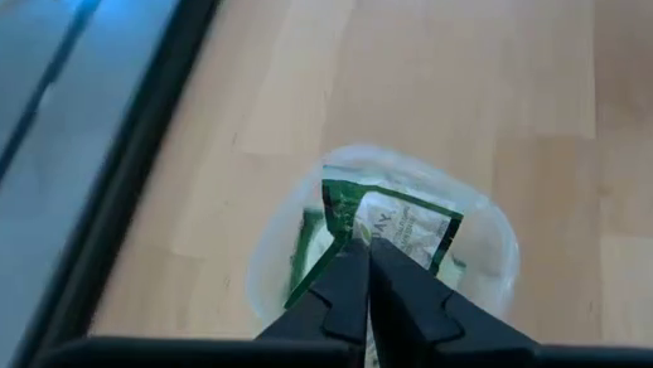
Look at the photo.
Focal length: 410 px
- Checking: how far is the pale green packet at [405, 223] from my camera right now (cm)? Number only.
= 14.4
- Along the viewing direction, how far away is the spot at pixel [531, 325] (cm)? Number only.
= 17.7
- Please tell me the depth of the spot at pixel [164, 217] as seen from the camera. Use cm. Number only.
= 22.6
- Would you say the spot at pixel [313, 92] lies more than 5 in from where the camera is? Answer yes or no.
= Yes.
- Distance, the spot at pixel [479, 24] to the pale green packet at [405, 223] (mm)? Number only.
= 165
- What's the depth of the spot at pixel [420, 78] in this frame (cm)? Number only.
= 23.9
